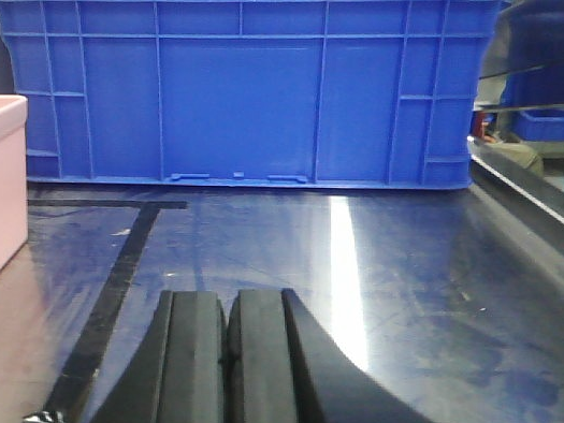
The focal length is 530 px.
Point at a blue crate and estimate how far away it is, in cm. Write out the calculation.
Pixel: (318, 81)
Edge pixels: (13, 68), (478, 68)
Size in the image = 478 - 13 = 465 px
True size ~ 40.7 cm
Depth = focal length * true size / size in the image = 530 * 40.7 / 465 = 46.4 cm
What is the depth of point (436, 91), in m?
0.47
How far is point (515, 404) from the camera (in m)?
0.24
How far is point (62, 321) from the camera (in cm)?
30.0
